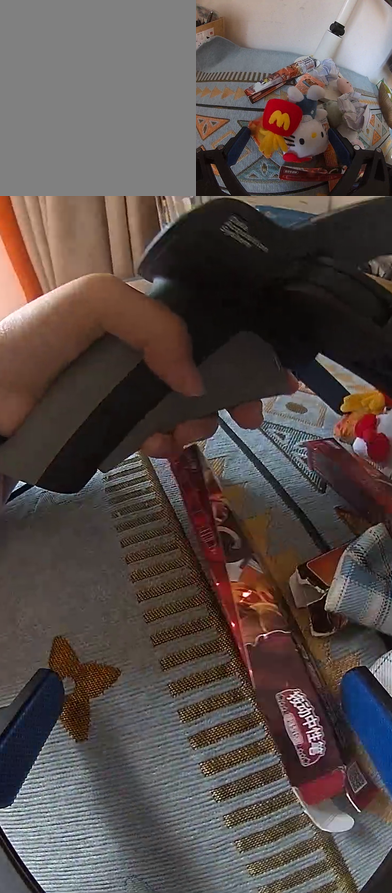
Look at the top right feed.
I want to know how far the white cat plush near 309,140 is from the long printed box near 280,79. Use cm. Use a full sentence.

In the real scene, the white cat plush near 309,140 and the long printed box near 280,79 are separated by 10.2 cm, point to point.

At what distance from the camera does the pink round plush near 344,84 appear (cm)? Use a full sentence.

The pink round plush near 344,84 appears at a camera distance of 16.2 cm.

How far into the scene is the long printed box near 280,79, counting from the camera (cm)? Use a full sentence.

The long printed box near 280,79 is at a depth of 14.7 cm.

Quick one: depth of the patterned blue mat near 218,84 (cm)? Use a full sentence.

The patterned blue mat near 218,84 lies at roughly 13.3 cm from the camera.

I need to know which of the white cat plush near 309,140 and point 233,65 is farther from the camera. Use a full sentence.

Out of the white cat plush near 309,140 and point 233,65, the one further from the camera is point 233,65.

